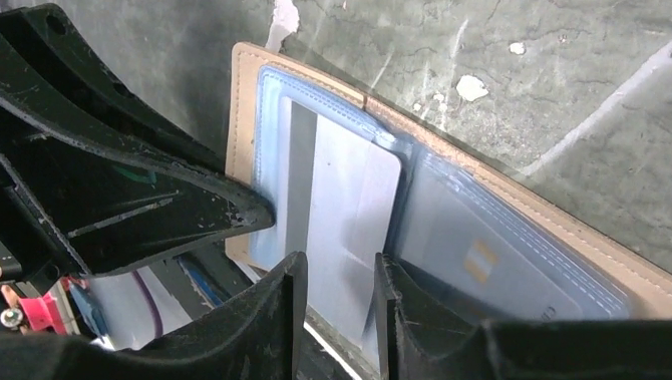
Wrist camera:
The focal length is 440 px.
Q1. The surface at <148, 58> or the surface at <190, 372>: which one is farther away from the camera?
A1. surface at <148, 58>

Q2. Looking at this photo, what's the depth of the surface at <155, 316>, in millimetres?
A2. 401

Q3. Q: distance between the surface at <30, 13> and the surface at <190, 372>, in millimetres?
A3. 180

Q4. Of the surface at <30, 13> and the surface at <189, 271>, which is a longer way from the camera?
A4. surface at <189, 271>

Q5. The surface at <148, 58> from the surface at <516, 169>, distance, in millimetres?
A5. 231

Q6. What distance separates the surface at <516, 169> from the camera, in millimetres?
A6. 109

Q7. distance from the surface at <189, 271> to the surface at <340, 184>, in millimetres?
A7. 200

